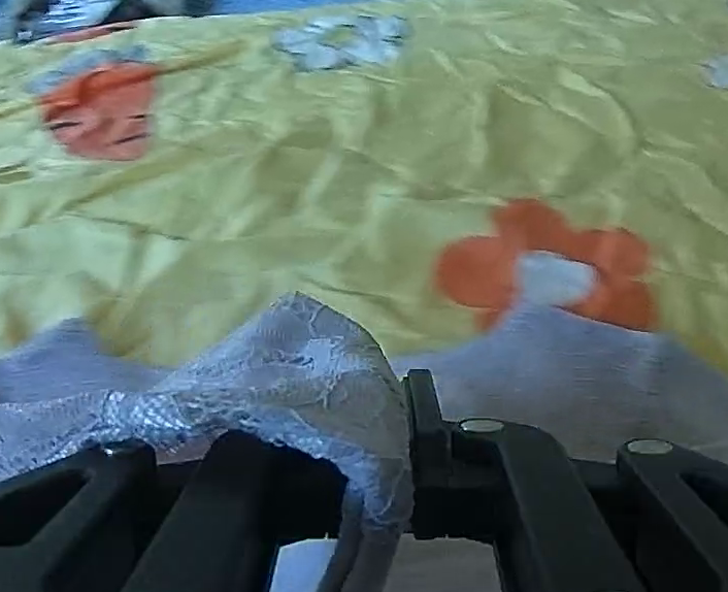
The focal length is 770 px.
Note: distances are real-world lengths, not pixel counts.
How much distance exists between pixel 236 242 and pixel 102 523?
27.9cm

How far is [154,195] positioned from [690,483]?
0.341 metres

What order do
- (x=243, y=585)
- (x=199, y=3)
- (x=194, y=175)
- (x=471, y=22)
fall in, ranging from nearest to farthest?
(x=243, y=585) → (x=194, y=175) → (x=471, y=22) → (x=199, y=3)

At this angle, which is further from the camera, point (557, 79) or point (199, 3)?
point (199, 3)

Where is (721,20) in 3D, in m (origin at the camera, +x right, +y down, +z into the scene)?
(0.289, -0.216, 0.543)

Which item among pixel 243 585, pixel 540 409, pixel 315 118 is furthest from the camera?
pixel 315 118

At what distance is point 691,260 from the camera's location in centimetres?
31.9

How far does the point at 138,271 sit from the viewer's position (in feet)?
1.096

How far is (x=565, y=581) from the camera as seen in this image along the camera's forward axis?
2.59 inches

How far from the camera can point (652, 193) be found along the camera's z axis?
0.362 m

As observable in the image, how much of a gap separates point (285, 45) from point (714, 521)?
20.26 inches

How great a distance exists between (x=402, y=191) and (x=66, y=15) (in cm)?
46.0

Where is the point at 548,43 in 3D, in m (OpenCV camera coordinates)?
(0.131, -0.177, 0.514)

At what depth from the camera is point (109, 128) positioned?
0.452m

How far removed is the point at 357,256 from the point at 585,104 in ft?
0.649

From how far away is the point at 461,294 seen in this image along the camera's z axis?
1.029 ft

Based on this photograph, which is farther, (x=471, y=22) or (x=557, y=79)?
(x=471, y=22)

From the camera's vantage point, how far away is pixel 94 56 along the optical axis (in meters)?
0.547

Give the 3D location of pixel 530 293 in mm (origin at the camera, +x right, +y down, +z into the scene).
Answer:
(67, 0, 306)

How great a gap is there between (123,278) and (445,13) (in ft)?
1.199

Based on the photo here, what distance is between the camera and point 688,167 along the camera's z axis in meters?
0.377

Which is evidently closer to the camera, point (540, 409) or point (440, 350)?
point (540, 409)

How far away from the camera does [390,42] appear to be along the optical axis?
0.533 metres
